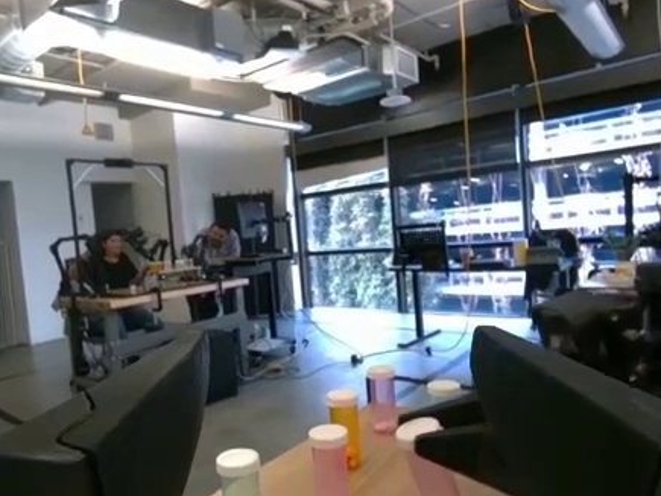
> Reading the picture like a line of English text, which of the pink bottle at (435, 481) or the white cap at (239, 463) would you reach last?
the pink bottle
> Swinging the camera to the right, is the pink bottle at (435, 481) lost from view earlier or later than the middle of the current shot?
later
